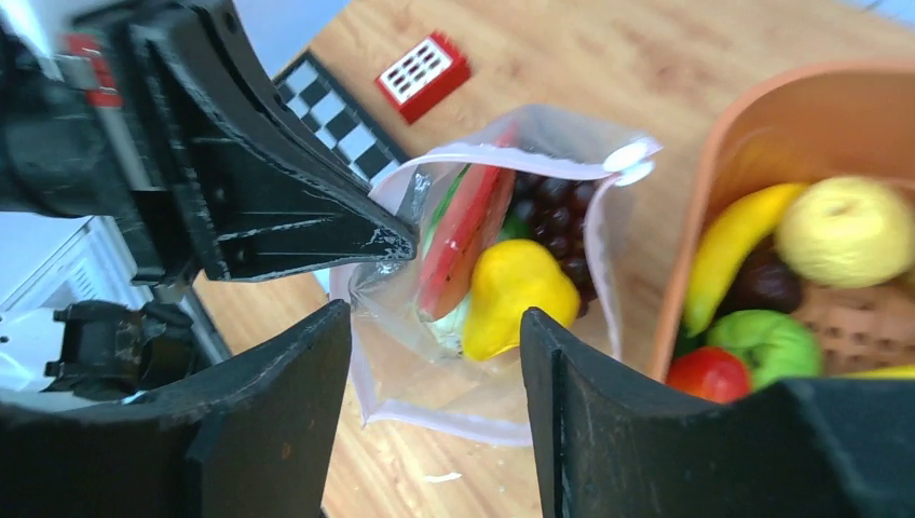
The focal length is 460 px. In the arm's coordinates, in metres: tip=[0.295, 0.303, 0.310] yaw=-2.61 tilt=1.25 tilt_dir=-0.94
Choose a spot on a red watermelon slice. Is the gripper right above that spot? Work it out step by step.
Red watermelon slice: at (468, 227)
Going straight down, the gripper lands at: (543, 388)
Error right in the image ≈ -0.021 m
Error up in the image ≈ 0.088 m
Image right, in the arm's axes = (cos(yaw), sin(yaw)) = (cos(-2.61), sin(-2.61)) = (-0.862, -0.507)
Image up, in the arm's axes = (-sin(yaw), cos(yaw)) = (0.507, -0.862)
Move = error right * image right + error up * image up = -0.021 * (-0.862, -0.507) + 0.088 * (0.507, -0.862) = (0.063, -0.065) m
Target = tip + move = (0.295, 0.303) + (0.063, -0.065) = (0.358, 0.238) m
Distance to move = sqrt(0.063^2 + (-0.065)^2) = 0.091 m
Lined up (within 0.02 m)? 0.091 >= 0.02, so no
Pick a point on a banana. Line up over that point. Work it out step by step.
Banana: at (748, 220)
Going straight down, the gripper lands at: (543, 388)
Error right in the image ≈ 0.168 m
Error up in the image ≈ 0.111 m
Image right, in the arm's axes = (cos(yaw), sin(yaw)) = (cos(-2.61), sin(-2.61)) = (-0.862, -0.507)
Image up, in the arm's axes = (-sin(yaw), cos(yaw)) = (0.507, -0.862)
Move = error right * image right + error up * image up = 0.168 * (-0.862, -0.507) + 0.111 * (0.507, -0.862) = (-0.089, -0.181) m
Target = tip + move = (0.295, 0.303) + (-0.089, -0.181) = (0.206, 0.122) m
Distance to move = sqrt((-0.089)^2 + (-0.181)^2) = 0.202 m
Already lined up (within 0.02 m)? 0.202 >= 0.02, so no
